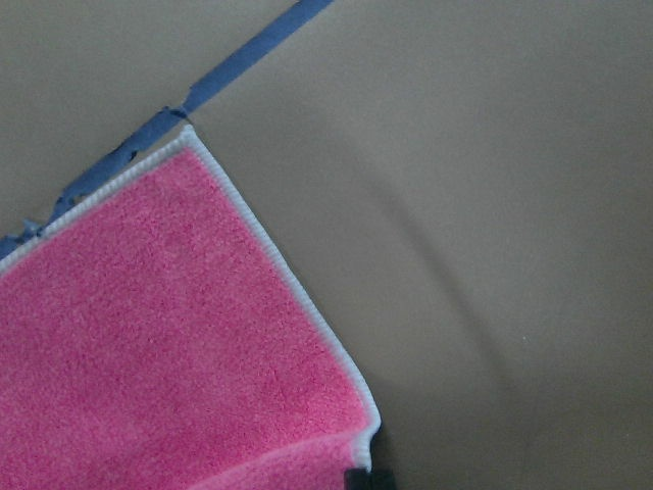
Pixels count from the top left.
Prompt: In this photo, does the surface at (182, 223) lie less than 6.1 inches from the point the shot was taken from? Return a boolean.
Response: False

Prompt: Find the distance between the surface at (88, 449) and the surface at (212, 372).
Response: 2.9 inches.

Prompt: How far from the surface at (28, 427) is the surface at (182, 223)?
Response: 5.0 inches.

Prompt: What's the distance to the surface at (199, 441) from the camera position?
Response: 8.8 inches.

